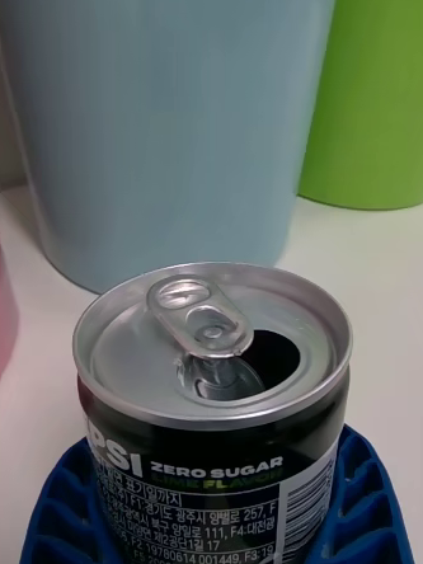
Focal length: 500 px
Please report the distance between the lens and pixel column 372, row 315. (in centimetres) 25.9 centimetres
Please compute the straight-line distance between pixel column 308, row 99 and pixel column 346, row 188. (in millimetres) 114 millimetres
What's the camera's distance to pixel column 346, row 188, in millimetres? 326 millimetres
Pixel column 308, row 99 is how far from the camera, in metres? 0.224 metres
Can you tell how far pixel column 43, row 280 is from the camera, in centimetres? 27.2 centimetres
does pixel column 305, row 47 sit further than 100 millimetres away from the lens yes
